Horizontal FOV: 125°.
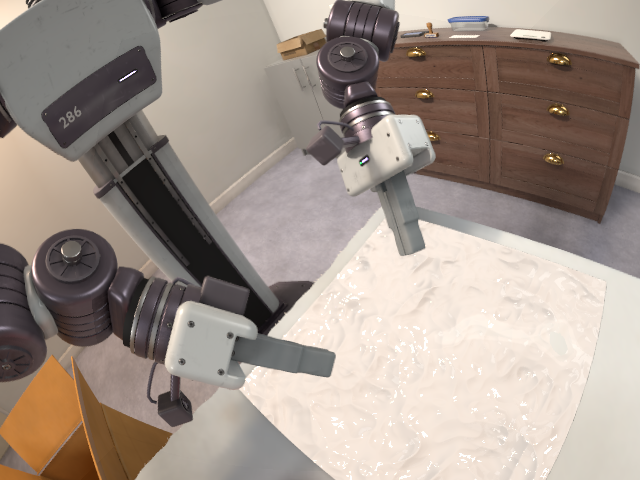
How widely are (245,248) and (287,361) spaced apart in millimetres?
1571

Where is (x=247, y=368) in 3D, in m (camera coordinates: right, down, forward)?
(-0.081, 0.143, 0.301)

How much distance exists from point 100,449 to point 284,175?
2088mm

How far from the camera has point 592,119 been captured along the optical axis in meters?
0.726

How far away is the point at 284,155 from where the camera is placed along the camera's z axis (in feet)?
8.083

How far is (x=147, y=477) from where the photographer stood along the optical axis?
0.220m

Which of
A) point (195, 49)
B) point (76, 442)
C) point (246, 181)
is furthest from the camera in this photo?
point (246, 181)

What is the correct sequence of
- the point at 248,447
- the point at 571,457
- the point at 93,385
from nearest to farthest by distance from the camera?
the point at 571,457
the point at 248,447
the point at 93,385

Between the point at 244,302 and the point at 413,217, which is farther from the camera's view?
the point at 413,217

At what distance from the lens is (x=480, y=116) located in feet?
3.657

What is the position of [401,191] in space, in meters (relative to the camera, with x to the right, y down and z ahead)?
(0.083, -0.049, 0.290)

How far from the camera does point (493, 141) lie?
1154 mm

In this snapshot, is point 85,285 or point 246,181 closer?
point 85,285

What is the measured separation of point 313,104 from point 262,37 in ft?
2.739

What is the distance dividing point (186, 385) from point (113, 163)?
1083 mm

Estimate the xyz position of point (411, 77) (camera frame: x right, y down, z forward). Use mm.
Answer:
(437, -775, 1212)

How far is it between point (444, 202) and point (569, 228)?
0.677 metres

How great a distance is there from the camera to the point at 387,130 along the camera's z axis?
0.252 metres

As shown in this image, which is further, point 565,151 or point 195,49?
point 195,49

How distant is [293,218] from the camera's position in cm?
178.0

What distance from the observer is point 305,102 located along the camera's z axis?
184.9cm

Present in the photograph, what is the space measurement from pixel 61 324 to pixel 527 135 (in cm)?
147.9

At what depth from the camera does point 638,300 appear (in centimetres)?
17.5
